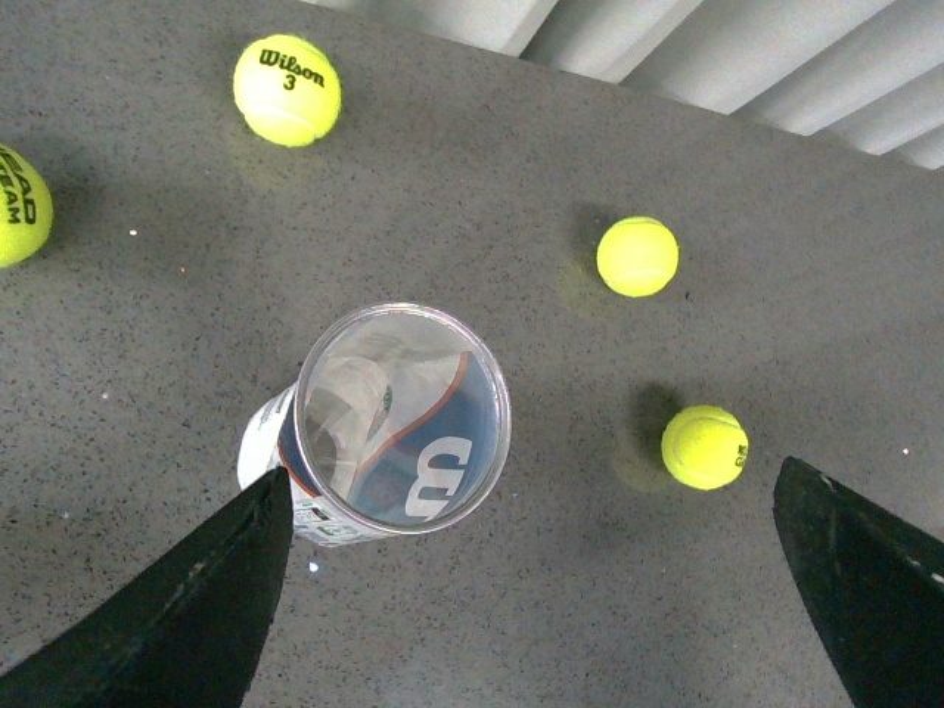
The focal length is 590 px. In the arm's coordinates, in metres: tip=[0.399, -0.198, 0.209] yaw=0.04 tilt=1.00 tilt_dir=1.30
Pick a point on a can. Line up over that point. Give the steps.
Can: at (388, 434)
Going straight down, the gripper lands at: (359, 540)
Gap right in the image ≈ 0.010 m
Gap up in the image ≈ 0.038 m
Image right, in the arm's axes = (cos(yaw), sin(yaw)) = (cos(0.04), sin(0.04)) = (0.999, 0.040)
Image up, in the arm's axes = (-sin(yaw), cos(yaw)) = (-0.040, 0.999)
Move = gap right * image right + gap up * image up = 0.010 * (0.999, 0.040) + 0.038 * (-0.040, 0.999) = (0.008, 0.038) m
Target = tip + move = (0.399, -0.198) + (0.008, 0.038) = (0.407, -0.160) m
Length of the move = sqrt(0.008^2 + 0.038^2) = 0.039 m
Lined up before moving (within 0.02 m)? 0.039 >= 0.02, so no
